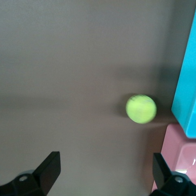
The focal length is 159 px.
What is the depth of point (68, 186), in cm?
48.8
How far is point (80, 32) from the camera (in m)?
0.330
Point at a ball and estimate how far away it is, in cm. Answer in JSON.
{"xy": [141, 108], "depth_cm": 35.6}
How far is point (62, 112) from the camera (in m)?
0.394
